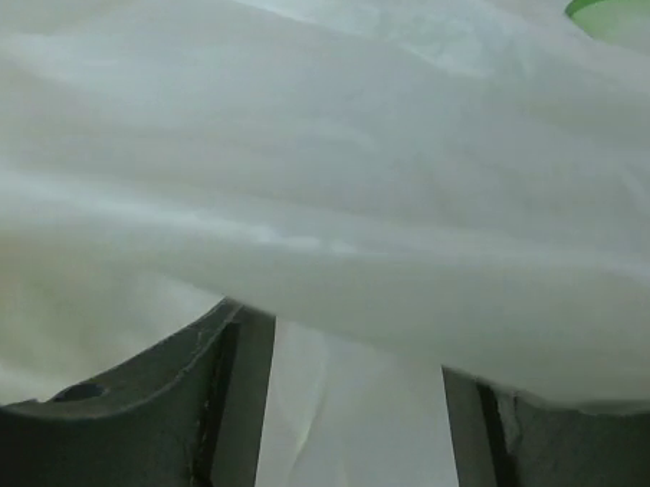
I'm checking: the point at (350, 424) further than 9cm from the camera?
A) No B) Yes
B) Yes

please estimate depth for the point at (515, 214)
A) 36cm B) 23cm
B) 23cm

Could you work out the distance between the point at (606, 309) and the point at (105, 19)?
A) 41cm B) 24cm C) 116cm D) 69cm
B) 24cm

Report the depth value at the point at (288, 384).
A) 23cm B) 35cm C) 16cm D) 10cm
A) 23cm

How far is the point at (368, 338) from where the picture was taken?
A) 23cm B) 39cm C) 14cm
A) 23cm

In this picture, how far from the camera is the point at (105, 19)?
A) 52cm B) 11cm C) 113cm D) 24cm
D) 24cm

quick q: the point at (606, 309) under 40cm from the cam?
A) No B) Yes
B) Yes

